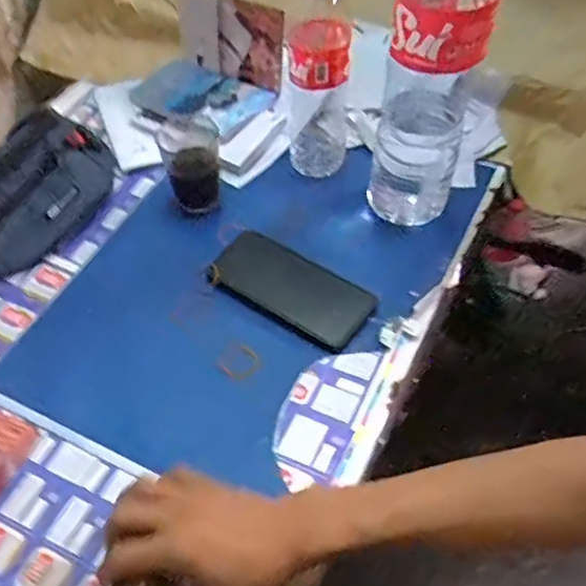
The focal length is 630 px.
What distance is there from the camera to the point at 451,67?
0.55 m

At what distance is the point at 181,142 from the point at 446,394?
0.54 metres

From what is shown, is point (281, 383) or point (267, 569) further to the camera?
point (281, 383)

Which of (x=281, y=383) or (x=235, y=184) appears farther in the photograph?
(x=235, y=184)

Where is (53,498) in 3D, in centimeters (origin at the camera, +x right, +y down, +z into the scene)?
(-20.4, 17.4, 51.0)

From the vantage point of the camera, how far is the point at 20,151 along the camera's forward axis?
707 millimetres

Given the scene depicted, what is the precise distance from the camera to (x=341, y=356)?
0.59 meters

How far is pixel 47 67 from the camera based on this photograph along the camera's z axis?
0.92m

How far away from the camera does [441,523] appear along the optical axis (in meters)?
0.42

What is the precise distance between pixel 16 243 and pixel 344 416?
0.40 metres

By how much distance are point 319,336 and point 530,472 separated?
0.24 metres

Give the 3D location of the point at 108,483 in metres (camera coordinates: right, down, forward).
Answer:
(-0.157, 0.163, 0.516)

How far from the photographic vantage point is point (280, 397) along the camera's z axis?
583 millimetres

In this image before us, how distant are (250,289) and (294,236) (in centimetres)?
8.2

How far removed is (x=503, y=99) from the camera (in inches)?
31.34

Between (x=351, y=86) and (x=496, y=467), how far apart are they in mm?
574

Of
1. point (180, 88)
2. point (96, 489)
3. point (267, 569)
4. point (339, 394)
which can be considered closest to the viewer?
point (267, 569)

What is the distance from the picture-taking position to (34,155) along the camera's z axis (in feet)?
2.32

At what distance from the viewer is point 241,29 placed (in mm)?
800

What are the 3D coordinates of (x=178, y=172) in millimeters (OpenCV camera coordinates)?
(-125, -128, 678)

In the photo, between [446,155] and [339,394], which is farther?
[446,155]

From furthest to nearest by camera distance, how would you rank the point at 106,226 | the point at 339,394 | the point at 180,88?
the point at 180,88
the point at 106,226
the point at 339,394

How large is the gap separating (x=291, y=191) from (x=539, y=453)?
418 millimetres
